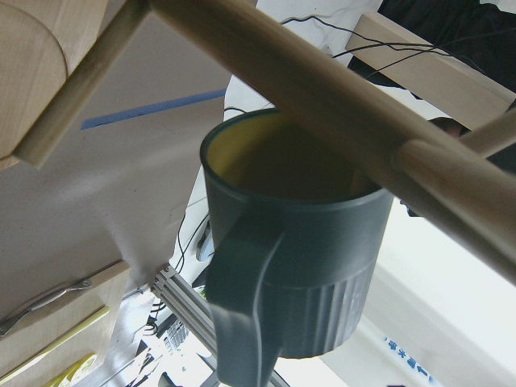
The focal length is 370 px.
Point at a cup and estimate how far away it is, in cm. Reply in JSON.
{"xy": [298, 267], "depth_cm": 12.9}
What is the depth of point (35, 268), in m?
0.405
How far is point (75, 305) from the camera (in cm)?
49.4
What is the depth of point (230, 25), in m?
0.131
